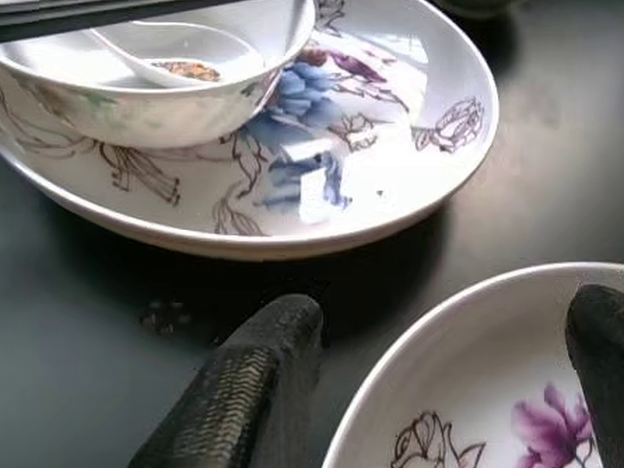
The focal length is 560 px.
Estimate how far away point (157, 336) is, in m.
0.189
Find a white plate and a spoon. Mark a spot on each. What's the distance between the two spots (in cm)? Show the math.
White plate: at (386, 129), depth: about 27.0 cm
Spoon: at (221, 56), depth: about 25.7 cm
Difference across the image: about 8.1 cm
Depth difference = 27.0 - 25.7 = 1.3 cm
Distance = sqrt(difference across the image^2 + depth difference^2) = sqrt(8.1^2 + 1.3^2) = 8.2 cm
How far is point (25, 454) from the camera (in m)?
0.159
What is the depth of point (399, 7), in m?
0.296
